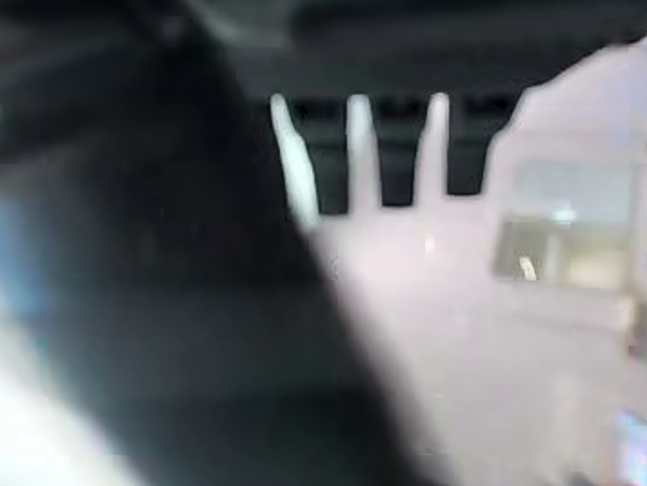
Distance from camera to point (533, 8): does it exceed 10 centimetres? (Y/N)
N

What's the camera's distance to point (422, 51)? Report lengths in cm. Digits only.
7.0

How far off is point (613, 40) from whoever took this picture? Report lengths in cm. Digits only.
6.9

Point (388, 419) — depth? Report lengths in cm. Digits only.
8.3

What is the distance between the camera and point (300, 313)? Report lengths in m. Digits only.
0.068

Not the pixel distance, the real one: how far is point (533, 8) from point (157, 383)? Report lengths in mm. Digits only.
63

